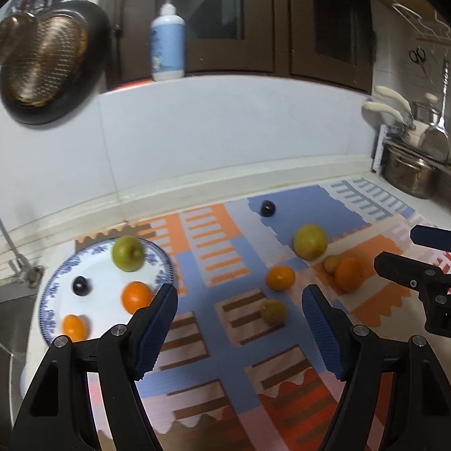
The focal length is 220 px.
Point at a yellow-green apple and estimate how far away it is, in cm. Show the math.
Position in the image: (310, 241)
Edges: (294, 234), (326, 250)
Size in the image = sqrt((326 - 294)^2 + (250 - 234)^2) = 36 px
Real size ≈ 4.9 cm
Distance from the camera = focal length * real size / size in the image = 220 * 4.9 / 36 = 29.9 cm
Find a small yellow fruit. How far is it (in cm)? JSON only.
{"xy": [332, 263], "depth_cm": 26.9}
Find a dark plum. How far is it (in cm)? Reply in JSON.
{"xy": [81, 285], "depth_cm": 23.3}
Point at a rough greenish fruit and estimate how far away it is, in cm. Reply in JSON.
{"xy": [274, 311], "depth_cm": 21.4}
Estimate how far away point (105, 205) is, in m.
0.356
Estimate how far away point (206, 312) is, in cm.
23.6
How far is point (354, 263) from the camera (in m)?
0.242
